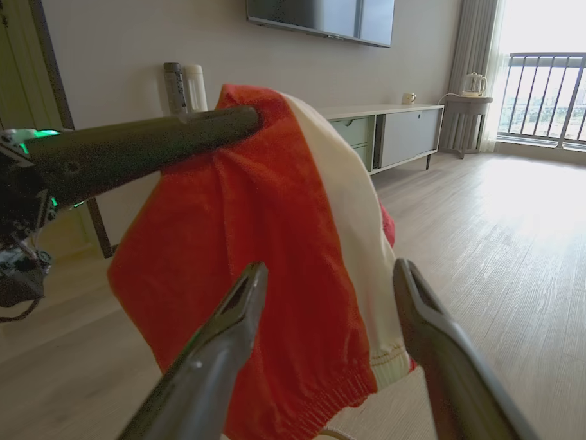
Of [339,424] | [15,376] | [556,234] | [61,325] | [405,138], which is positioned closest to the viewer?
[339,424]

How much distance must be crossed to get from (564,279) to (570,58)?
2649mm

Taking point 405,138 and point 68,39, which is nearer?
point 68,39

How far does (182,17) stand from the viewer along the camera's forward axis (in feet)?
4.207

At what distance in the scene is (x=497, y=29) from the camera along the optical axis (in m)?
2.546

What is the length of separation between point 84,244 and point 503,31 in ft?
11.341

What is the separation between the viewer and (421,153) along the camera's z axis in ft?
6.950

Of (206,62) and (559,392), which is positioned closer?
(559,392)

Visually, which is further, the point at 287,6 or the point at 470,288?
the point at 287,6

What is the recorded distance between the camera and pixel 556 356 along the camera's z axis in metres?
0.732

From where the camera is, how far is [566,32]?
2466 millimetres

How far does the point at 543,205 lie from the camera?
1636 millimetres

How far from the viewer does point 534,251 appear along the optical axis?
1204 mm

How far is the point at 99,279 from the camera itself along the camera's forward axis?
1.193 meters

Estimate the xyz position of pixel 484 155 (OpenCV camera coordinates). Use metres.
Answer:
(1.816, -0.614, 2.825)

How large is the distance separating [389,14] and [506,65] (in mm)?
1523

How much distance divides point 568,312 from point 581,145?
102.03 inches

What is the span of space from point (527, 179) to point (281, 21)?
194.2 centimetres

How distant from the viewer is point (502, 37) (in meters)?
2.588

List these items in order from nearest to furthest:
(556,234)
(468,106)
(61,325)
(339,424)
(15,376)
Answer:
1. (339,424)
2. (15,376)
3. (61,325)
4. (556,234)
5. (468,106)

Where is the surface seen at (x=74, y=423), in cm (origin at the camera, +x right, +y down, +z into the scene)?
(-44.5, 41.5, 67.6)

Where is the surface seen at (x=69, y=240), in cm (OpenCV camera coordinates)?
(-90.0, 8.1, 136.0)

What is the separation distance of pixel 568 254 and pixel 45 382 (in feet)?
5.768
